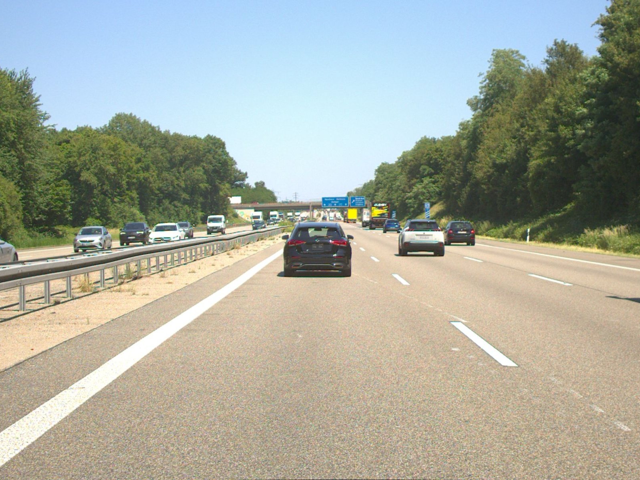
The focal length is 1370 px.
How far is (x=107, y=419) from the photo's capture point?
10.1m

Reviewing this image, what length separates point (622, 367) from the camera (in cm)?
1366

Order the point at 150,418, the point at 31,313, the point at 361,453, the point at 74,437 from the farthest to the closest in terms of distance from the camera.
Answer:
the point at 31,313 → the point at 150,418 → the point at 74,437 → the point at 361,453

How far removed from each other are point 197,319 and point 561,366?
6.97 meters

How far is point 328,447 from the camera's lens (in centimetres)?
890

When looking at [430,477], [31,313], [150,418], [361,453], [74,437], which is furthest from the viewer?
[31,313]

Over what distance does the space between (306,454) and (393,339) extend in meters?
8.06

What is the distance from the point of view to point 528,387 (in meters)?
11.9

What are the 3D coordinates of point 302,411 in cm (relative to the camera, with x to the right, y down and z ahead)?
(-13, 129, 1044)

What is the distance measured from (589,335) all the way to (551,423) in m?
7.49

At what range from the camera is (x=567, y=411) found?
34.5 ft

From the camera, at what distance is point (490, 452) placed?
8.68 meters

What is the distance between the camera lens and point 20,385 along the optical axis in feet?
39.4

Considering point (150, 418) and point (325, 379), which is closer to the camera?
point (150, 418)

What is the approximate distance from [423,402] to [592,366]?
316 centimetres

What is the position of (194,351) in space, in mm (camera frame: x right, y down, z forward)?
(-1379, 1213, 15038)

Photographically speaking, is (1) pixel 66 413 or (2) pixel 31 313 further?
(2) pixel 31 313

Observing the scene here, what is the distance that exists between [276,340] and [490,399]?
5512mm

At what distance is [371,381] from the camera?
12.3 m

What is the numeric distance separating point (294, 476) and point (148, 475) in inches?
34.1

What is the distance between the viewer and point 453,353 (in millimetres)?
14911

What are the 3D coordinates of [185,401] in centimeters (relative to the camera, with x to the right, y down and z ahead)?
(-108, 128, 1100)

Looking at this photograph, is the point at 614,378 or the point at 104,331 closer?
the point at 614,378
